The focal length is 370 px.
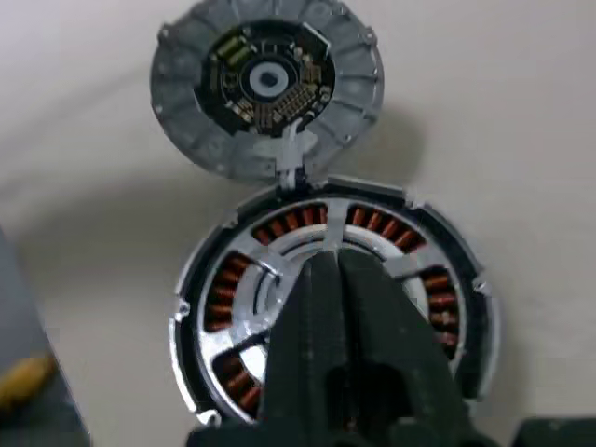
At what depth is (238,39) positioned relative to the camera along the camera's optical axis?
0.432 ft

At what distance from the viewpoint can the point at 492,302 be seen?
10.0 centimetres

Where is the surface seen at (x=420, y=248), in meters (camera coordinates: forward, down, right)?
(0.110, 0.007, 0.038)

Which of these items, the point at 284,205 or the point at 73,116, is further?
the point at 73,116

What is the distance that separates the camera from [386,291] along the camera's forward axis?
0.078m

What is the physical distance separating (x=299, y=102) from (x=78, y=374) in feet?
0.432

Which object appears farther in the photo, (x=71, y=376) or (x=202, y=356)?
(x=71, y=376)

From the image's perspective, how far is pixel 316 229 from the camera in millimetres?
117

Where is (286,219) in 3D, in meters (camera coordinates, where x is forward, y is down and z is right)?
(0.119, -0.002, -0.002)

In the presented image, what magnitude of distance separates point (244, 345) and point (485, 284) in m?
0.070

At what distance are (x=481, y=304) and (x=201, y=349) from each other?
8.0 cm

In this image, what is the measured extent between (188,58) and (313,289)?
0.320 ft

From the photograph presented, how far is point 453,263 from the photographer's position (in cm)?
10.7

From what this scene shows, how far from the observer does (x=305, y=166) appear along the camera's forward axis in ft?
0.413

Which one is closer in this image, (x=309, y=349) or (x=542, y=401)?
(x=309, y=349)

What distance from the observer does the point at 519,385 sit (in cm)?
11.5

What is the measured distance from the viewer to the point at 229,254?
11.6 cm
